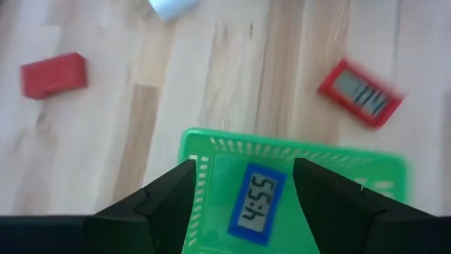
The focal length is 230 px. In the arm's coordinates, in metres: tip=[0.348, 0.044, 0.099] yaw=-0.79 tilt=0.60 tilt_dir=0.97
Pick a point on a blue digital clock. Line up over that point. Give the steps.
Blue digital clock: pixel (257, 204)
Going straight down, the gripper lands at: (253, 176)
Error right in the image ≈ 0.002 m
Error up in the image ≈ -0.026 m
Image right, in the arm's axes = (cos(yaw), sin(yaw)) = (cos(-0.79), sin(-0.79)) = (0.704, -0.710)
Image up, in the arm's axes = (-sin(yaw), cos(yaw)) = (0.710, 0.704)
Move = error right × image right + error up × image up = 0.002 × (0.704, -0.710) + (-0.026) × (0.710, 0.704) = (-0.017, -0.020) m
Goal = tip + move = (0.348, 0.044) + (-0.017, -0.020) = (0.331, 0.024) m
Length of the move = √((-0.017)² + (-0.020)²) = 0.026 m
Lined up before moving (within 0.02 m)? 0.026 ≥ 0.02, so no
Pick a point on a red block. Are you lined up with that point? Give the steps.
Red block: pixel (52, 74)
Going straight down, the gripper lands at: (253, 176)
Error right in the image ≈ -0.206 m
Error up in the image ≈ 0.106 m
Image right, in the arm's axes = (cos(yaw), sin(yaw)) = (cos(-0.79), sin(-0.79)) = (0.704, -0.710)
Image up, in the arm's axes = (-sin(yaw), cos(yaw)) = (0.710, 0.704)
Move = error right × image right + error up × image up = -0.206 × (0.704, -0.710) + 0.106 × (0.710, 0.704) = (-0.070, 0.221) m
Goal = tip + move = (0.348, 0.044) + (-0.070, 0.221) = (0.278, 0.265) m
Length of the move = √((-0.070)² + 0.221²) = 0.232 m
Lined up (within 0.02 m)? 0.232 ≥ 0.02, so no
